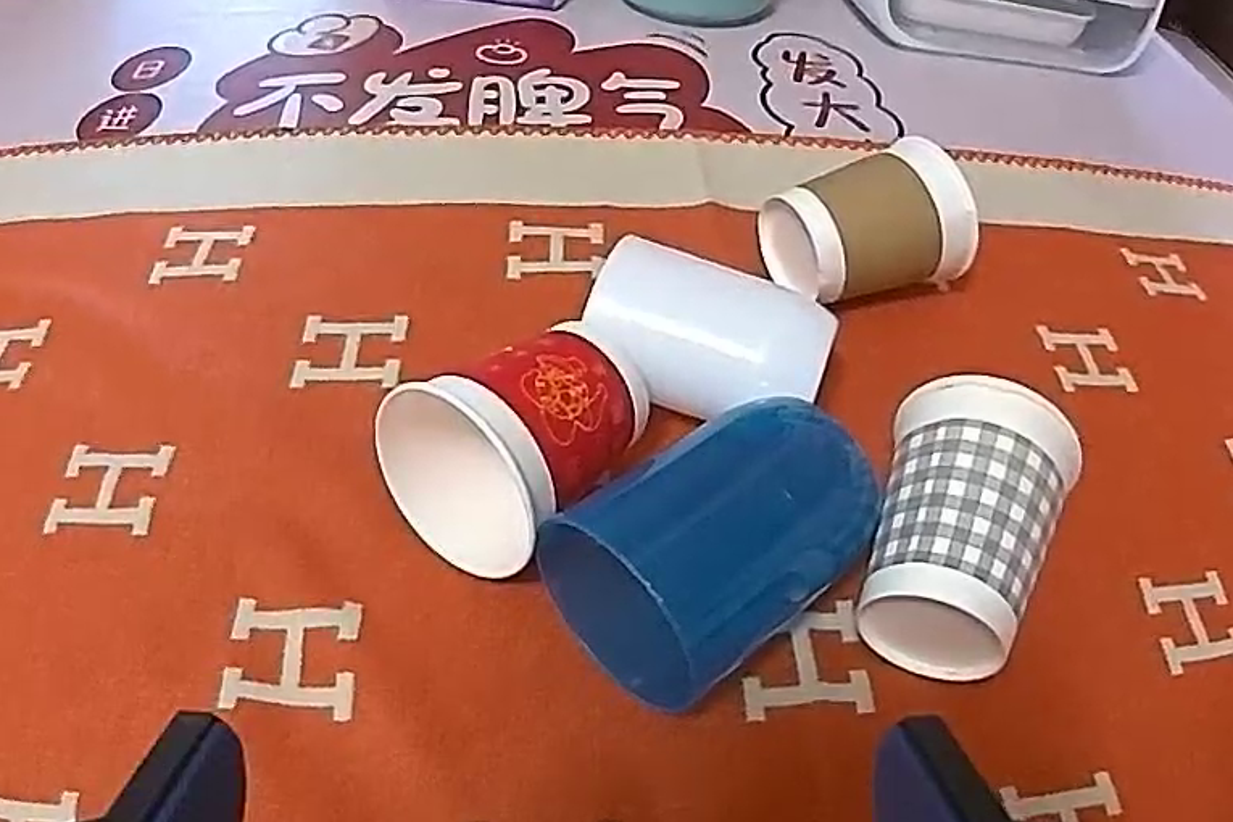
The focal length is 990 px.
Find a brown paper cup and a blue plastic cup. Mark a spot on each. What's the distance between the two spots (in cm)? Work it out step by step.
Brown paper cup: at (871, 223), depth: about 42.8 cm
Blue plastic cup: at (709, 550), depth: about 30.2 cm
Gap in the image plane: about 16.4 cm
Depth gap = 42.8 - 30.2 = 12.6 cm
Total distance = sqrt(gap in the image plane^2 + depth gap^2) = sqrt(16.4^2 + 12.6^2) = 20.7 cm
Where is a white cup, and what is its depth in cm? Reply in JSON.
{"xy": [719, 345], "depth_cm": 37.1}
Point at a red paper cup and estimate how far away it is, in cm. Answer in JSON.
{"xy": [510, 468], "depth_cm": 31.0}
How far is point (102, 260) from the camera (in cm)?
47.0
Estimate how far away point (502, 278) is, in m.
0.468
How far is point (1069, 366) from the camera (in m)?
0.447
